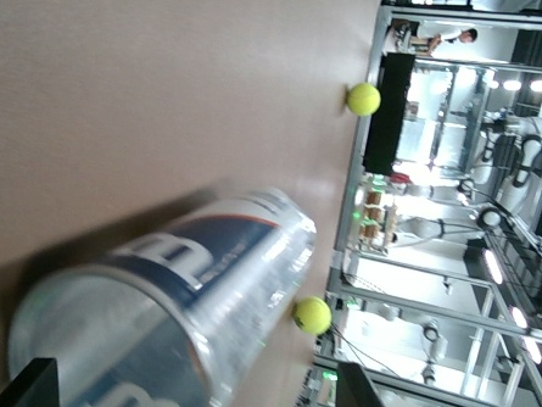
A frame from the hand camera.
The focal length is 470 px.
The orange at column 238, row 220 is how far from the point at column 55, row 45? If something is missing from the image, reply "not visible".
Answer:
not visible
